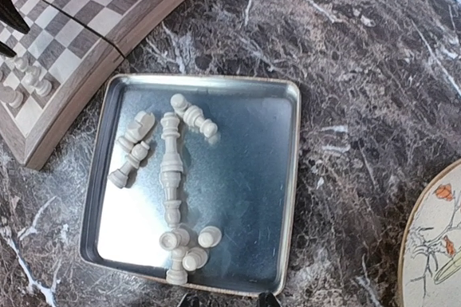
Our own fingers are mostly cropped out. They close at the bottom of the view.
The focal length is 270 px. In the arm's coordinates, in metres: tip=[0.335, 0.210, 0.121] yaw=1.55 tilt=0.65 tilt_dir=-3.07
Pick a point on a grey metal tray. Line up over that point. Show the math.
Grey metal tray: pixel (238, 181)
Where the gripper would land: (238, 262)
Gap right in the image ~ 0.001 m
Gap up in the image ~ 0.063 m
Image right, in the arm's axes = (cos(yaw), sin(yaw)) = (cos(1.55), sin(1.55)) = (0.021, 1.000)
Image up, in the arm's axes = (-sin(yaw), cos(yaw)) = (-1.000, 0.021)
Move = gap right * image right + gap up * image up = 0.001 * (0.021, 1.000) + 0.063 * (-1.000, 0.021) = (-0.063, 0.002) m
Target = tip + move = (0.335, 0.210) + (-0.063, 0.002) = (0.272, 0.212) m
Distance to move = sqrt((-0.063)**2 + 0.002**2) = 0.063 m
Lined up already (within 0.02 m)? 0.063 >= 0.02, so no
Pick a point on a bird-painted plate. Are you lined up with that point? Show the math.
Bird-painted plate: pixel (444, 261)
Where the gripper would land: (238, 262)
Gap right in the image ~ 0.178 m
Gap up in the image ~ -0.014 m
Image right, in the arm's axes = (cos(yaw), sin(yaw)) = (cos(1.55), sin(1.55)) = (0.021, 1.000)
Image up, in the arm's axes = (-sin(yaw), cos(yaw)) = (-1.000, 0.021)
Move = gap right * image right + gap up * image up = 0.178 * (0.021, 1.000) + (-0.014) * (-1.000, 0.021) = (0.018, 0.178) m
Target = tip + move = (0.335, 0.210) + (0.018, 0.178) = (0.353, 0.388) m
Distance to move = sqrt(0.018**2 + 0.178**2) = 0.179 m
Lined up (within 0.02 m)? 0.179 >= 0.02, so no
